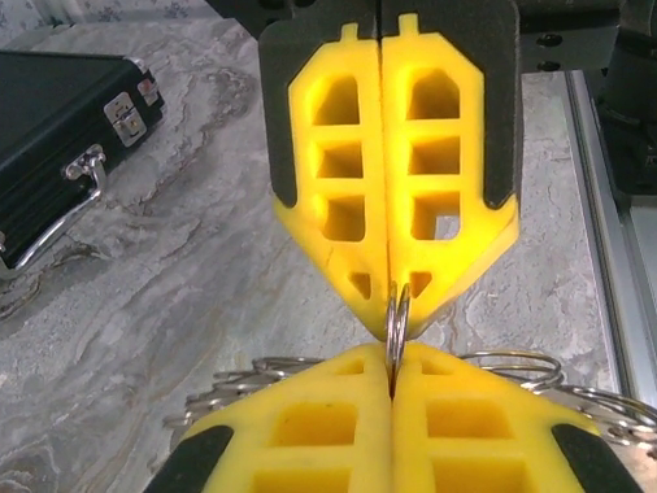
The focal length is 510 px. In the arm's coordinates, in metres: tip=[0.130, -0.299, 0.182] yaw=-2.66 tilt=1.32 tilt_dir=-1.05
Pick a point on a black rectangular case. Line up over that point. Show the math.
Black rectangular case: at (51, 122)
Where the gripper would land: below the picture
Offset right in the picture ≈ -0.264 m
Offset up in the picture ≈ 0.262 m
Picture right, in the arm's axes = (cos(yaw), sin(yaw)) = (cos(-2.66), sin(-2.66)) = (-0.886, -0.463)
Picture up, in the arm's axes = (-sin(yaw), cos(yaw)) = (0.463, -0.886)
Move = offset right * picture right + offset up * picture up = -0.264 * (-0.886, -0.463) + 0.262 * (0.463, -0.886) = (0.355, -0.110) m
Goal = tip + move = (0.130, -0.299) + (0.355, -0.110) = (0.485, -0.409) m
Length of the move = sqrt(0.355^2 + (-0.110)^2) = 0.372 m
Lined up before moving (within 0.02 m)? 0.372 >= 0.02, so no
